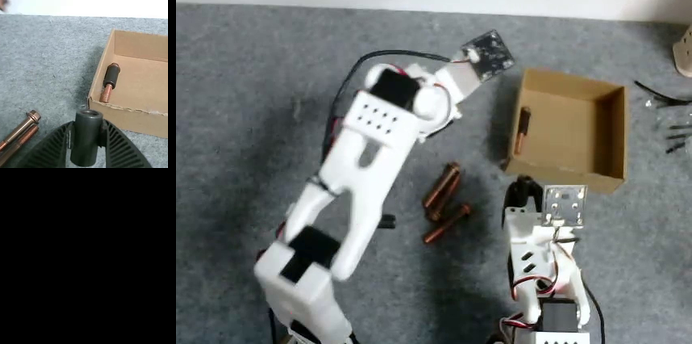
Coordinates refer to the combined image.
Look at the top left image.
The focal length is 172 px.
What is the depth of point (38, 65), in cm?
29.5
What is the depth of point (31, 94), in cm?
25.0
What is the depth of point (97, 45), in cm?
33.8
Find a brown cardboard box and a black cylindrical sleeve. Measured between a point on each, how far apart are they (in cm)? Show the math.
Brown cardboard box: pixel (149, 121), depth: about 18.5 cm
Black cylindrical sleeve: pixel (85, 144), depth: about 10.9 cm
Offset in the image plane: about 6.3 cm
Depth offset = 18.5 - 10.9 = 7.6 cm
Distance = sqrt(offset in the image plane^2 + depth offset^2) = sqrt(6.3^2 + 7.6^2) = 9.9 cm
